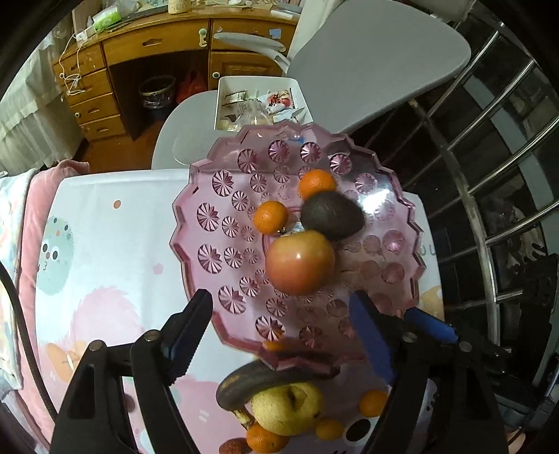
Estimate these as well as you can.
**Question:** What's the depth to the yellow pear seen at [287, 408]?
[A] 147 millimeters
[B] 271 millimeters
**Answer:** [A]

**Question:** From the camera, how far is the pink scalloped plastic dish seen at [224, 224]?
[A] 487 millimeters
[B] 46 millimeters
[C] 221 millimeters
[D] 101 millimeters
**Answer:** [C]

**Question:** does the grey chair seen at [367, 66] sit closer to the lens than the spot at pixel [390, 276] does
[A] Yes
[B] No
**Answer:** [B]

**Question:** Report the depth value at the red apple seen at [299, 263].
[A] 86 millimeters
[B] 40 millimeters
[C] 185 millimeters
**Answer:** [C]

**Question:** Estimate the camera's range to the dark avocado seen at [331, 215].
[A] 104 millimeters
[B] 214 millimeters
**Answer:** [B]

**Question:** Taking 300 millimeters as the threshold, is the dark banana seen at [259, 381] beyond it from the camera?
[A] Yes
[B] No
**Answer:** [B]

**Question:** Tell me the distance from the viewpoint to the spot at pixel [190, 169].
[A] 188 millimeters
[B] 364 millimeters
[C] 704 millimeters
**Answer:** [A]

